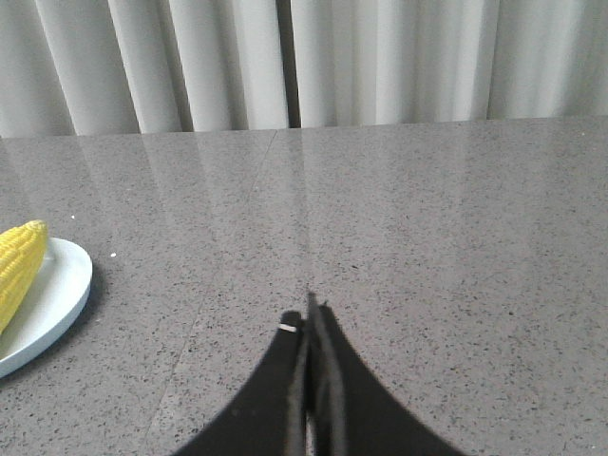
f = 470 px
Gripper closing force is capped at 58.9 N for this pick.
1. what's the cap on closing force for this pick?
58.9 N
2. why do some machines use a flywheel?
A flywheel stores rotational energy and smooths out changes in speed.
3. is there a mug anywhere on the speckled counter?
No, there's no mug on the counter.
4. Which one is closer up, pixel (94, 259) or the corn seen at (19, 267)? Tell me briefly.
Should be the corn seen at (19, 267).
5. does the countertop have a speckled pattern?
Yes, it's speckled.
6. distance from camera to pixel (247, 20)? Use millimetres. Tell me briefly.
Around 661mm.
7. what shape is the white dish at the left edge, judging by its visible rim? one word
Round
8. How far from the plate seen at (52, 295) is the corn seen at (19, 267)? Use millimetres. Tell me briefly.
About 37mm apart.
